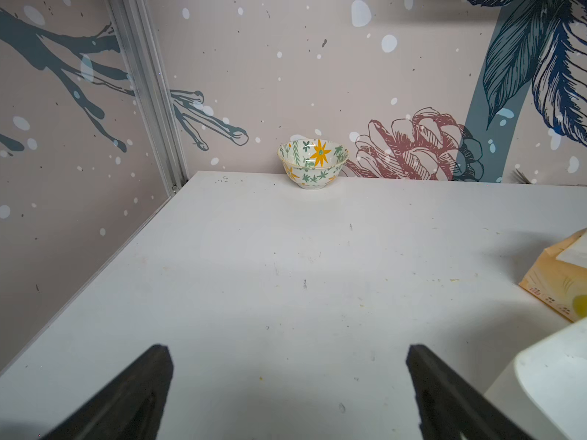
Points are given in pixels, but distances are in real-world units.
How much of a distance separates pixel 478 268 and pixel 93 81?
54.2 centimetres

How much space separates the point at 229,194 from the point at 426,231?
0.31m

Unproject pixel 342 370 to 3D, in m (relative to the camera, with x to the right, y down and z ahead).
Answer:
(0.039, 0.113, 0.201)

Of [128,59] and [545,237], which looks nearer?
[545,237]

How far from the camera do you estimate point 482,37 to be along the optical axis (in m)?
0.38

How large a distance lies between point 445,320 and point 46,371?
1.139ft

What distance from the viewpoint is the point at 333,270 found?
0.29 meters

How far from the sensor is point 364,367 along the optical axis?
202 mm

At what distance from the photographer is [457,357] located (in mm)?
208

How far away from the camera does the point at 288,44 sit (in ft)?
1.30

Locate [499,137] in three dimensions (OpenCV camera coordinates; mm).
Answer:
(369, -138, 445)

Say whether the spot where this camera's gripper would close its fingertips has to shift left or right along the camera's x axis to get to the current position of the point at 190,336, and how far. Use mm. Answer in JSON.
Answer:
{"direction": "left", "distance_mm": 92}

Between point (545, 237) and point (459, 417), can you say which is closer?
point (459, 417)

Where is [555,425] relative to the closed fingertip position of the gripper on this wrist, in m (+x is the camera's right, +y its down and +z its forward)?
(0.131, 0.046, 0.030)

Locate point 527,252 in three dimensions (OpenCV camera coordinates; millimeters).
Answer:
(283, 37, 303)

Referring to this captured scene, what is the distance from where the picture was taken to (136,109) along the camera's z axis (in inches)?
16.37

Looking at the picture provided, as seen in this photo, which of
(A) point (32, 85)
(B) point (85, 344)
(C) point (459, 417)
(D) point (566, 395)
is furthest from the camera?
(A) point (32, 85)

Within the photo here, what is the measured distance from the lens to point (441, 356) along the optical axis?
0.21 m

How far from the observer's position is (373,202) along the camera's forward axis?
1.298 ft

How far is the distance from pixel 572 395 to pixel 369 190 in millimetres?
303

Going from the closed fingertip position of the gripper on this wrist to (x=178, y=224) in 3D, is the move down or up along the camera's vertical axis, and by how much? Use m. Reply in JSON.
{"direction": "up", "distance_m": 0.043}

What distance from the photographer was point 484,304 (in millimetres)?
246

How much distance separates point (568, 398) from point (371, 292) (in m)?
0.15

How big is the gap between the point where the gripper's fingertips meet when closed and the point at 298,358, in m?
0.13

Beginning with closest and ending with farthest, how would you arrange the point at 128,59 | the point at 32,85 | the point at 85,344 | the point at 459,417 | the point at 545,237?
the point at 459,417 → the point at 85,344 → the point at 32,85 → the point at 545,237 → the point at 128,59

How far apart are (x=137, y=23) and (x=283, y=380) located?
1.631 ft

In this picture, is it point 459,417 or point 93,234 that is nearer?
point 459,417
